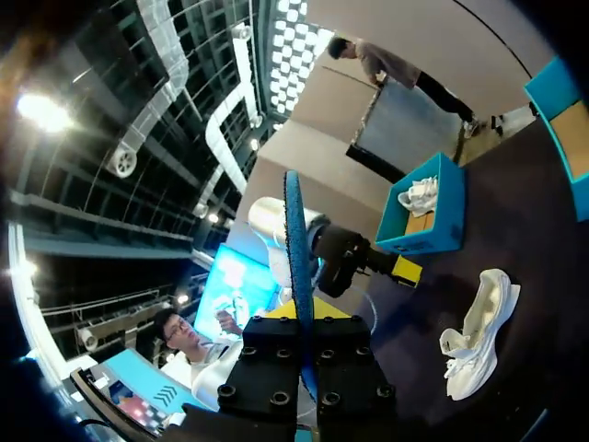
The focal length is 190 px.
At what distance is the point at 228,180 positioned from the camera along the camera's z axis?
7.215 meters

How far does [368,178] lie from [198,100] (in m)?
5.226

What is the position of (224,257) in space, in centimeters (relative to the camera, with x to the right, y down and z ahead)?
(-77.6, 28.7, 167.8)

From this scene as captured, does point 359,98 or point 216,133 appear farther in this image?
point 216,133

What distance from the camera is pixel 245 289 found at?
1.686 metres

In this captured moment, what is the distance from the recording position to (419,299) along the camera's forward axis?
0.549 meters

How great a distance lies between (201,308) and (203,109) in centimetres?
549.8

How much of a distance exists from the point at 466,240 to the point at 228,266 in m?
1.765

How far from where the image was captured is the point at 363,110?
1901mm

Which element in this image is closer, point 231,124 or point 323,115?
point 323,115

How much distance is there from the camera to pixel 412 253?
685 millimetres

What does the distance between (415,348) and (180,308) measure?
865.2 cm

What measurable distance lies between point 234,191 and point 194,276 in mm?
4081

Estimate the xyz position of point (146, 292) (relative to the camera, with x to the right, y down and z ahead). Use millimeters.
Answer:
(-5959, 2438, 5044)

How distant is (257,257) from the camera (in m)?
2.004

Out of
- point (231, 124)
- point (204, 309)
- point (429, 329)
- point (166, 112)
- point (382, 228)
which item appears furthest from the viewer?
point (231, 124)

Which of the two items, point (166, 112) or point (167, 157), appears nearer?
point (166, 112)

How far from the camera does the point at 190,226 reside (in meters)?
7.066

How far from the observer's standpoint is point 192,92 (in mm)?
3574

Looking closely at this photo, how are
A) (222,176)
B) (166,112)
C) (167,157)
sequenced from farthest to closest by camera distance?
(222,176), (167,157), (166,112)

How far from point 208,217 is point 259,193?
6271 mm

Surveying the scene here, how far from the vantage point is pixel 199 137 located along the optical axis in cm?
500.7

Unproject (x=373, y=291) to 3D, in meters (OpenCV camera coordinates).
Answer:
(0.327, 0.322, 0.889)
